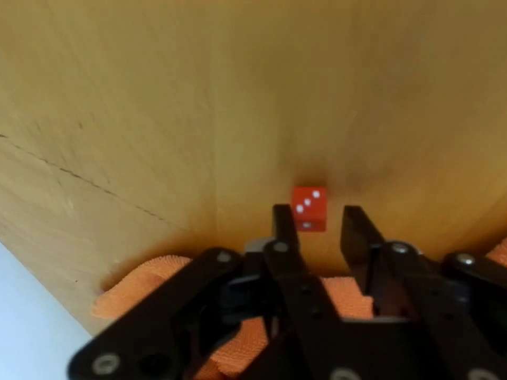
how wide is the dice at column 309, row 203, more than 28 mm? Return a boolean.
False

